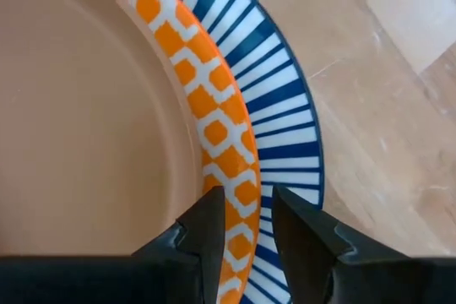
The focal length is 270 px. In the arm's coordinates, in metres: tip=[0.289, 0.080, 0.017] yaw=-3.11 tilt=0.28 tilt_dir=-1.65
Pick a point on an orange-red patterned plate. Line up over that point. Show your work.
Orange-red patterned plate: at (225, 143)
Going straight down, the gripper lands at: (250, 194)
Offset right in the picture ≈ -0.010 m
Offset up in the picture ≈ 0.020 m
Picture right, in the arm's axes = (cos(yaw), sin(yaw)) = (cos(-3.11), sin(-3.11)) = (-1.000, -0.032)
Picture up, in the arm's axes = (-sin(yaw), cos(yaw)) = (0.032, -1.000)
Move = offset right · picture right + offset up · picture up = -0.010 · (-1.000, -0.032) + 0.020 · (0.032, -1.000) = (0.011, -0.020) m
New position = tip + move = (0.289, 0.080) + (0.011, -0.020) = (0.300, 0.060) m
Distance to move = √(0.011² + (-0.020)²) = 0.023 m
Lined up to begin with (within 0.02 m)? 0.023 ≥ 0.02, so no
